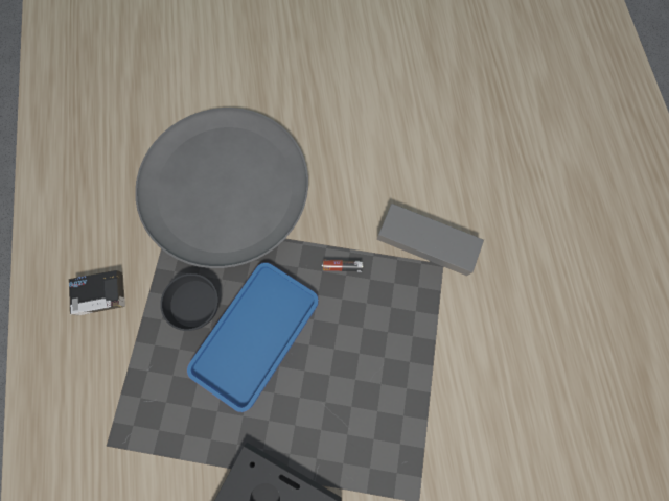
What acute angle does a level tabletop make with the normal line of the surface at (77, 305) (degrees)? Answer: Approx. 90 degrees.
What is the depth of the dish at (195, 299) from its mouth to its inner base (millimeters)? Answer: Approx. 18 mm.
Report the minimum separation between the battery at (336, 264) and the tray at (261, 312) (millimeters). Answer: Approx. 30 mm.
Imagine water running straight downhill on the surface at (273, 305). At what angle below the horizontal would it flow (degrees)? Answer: Approx. 0 degrees.
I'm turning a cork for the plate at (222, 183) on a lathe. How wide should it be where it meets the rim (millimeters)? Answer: Approx. 224 mm.
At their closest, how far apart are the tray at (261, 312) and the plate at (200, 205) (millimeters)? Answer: Approx. 8 mm.
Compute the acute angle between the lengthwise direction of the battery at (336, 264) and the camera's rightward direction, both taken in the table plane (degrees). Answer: Approx. 2 degrees.
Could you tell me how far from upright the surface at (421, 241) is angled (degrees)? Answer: Approx. 90 degrees.
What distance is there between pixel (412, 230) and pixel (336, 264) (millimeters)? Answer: Approx. 106 mm.
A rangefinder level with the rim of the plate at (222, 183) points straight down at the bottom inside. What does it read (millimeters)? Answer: Approx. 13 mm.
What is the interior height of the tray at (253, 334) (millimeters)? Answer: Approx. 9 mm.
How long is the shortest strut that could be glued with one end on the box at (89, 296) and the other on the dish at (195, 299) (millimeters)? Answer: Approx. 54 mm.
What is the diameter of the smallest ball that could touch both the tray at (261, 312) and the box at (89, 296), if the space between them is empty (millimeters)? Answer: Approx. 114 mm.
